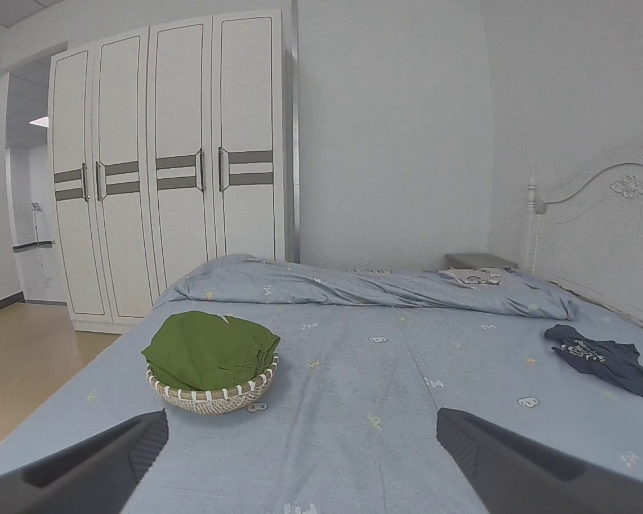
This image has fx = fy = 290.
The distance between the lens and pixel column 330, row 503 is one foot.
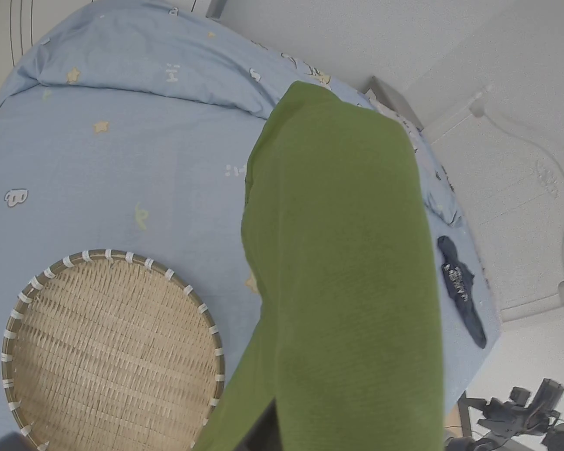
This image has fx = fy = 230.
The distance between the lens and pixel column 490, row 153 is three feet.
